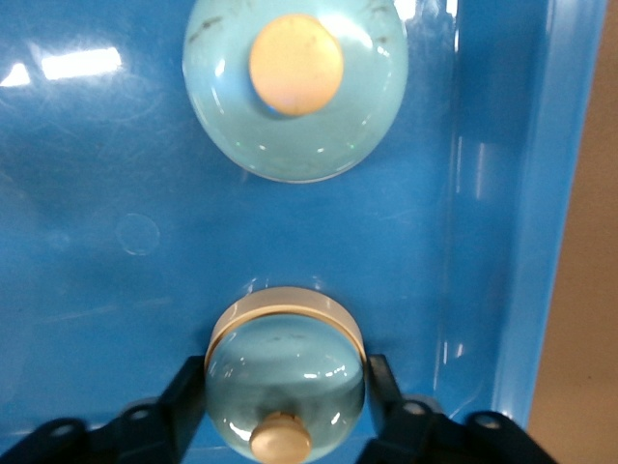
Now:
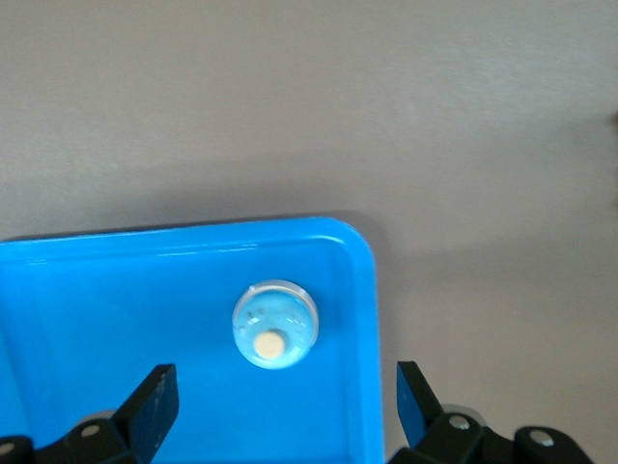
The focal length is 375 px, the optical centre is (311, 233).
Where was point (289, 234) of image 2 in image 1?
out of view
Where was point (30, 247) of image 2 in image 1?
out of view
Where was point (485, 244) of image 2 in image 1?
out of view
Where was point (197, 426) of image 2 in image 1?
[120, 344]
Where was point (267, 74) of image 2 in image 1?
out of view
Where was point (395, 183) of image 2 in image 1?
out of view
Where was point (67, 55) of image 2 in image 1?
out of view
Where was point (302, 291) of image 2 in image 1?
out of view
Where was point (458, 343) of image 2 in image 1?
out of view
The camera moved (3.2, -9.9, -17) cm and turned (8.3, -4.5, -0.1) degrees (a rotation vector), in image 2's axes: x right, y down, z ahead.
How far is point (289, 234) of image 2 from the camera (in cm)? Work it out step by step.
Match in image 1: out of view, so can't triangulate
Depth ≈ 24.8 cm
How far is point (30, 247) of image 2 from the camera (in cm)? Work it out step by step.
Match in image 1: out of view, so can't triangulate
Depth ≈ 26.1 cm
